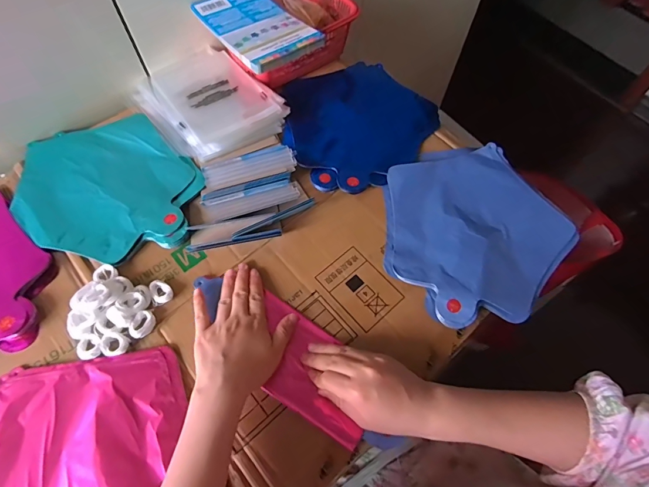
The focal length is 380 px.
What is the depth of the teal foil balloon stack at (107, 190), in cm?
49.6
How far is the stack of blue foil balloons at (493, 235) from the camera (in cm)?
48.3
